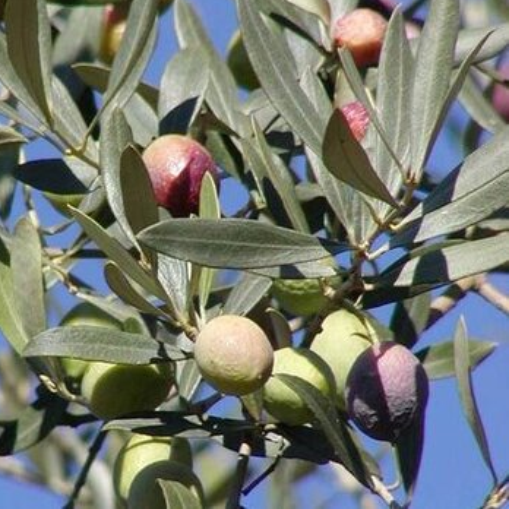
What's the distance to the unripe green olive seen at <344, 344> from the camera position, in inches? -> The unripe green olive seen at <344, 344> appears at a camera distance of 24.4 inches.
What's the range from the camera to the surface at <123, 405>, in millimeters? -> The surface at <123, 405> appears at a camera distance of 635 millimeters.
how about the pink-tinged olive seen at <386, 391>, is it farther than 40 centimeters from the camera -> Yes.
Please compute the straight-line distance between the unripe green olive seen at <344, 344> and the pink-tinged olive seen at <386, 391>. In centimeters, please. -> The direct distance between the unripe green olive seen at <344, 344> and the pink-tinged olive seen at <386, 391> works out to 3.1 centimeters.
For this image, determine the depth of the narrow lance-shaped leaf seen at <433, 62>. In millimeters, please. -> The distance between the lens and the narrow lance-shaped leaf seen at <433, 62> is 593 millimeters.
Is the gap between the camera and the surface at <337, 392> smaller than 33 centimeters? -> No.
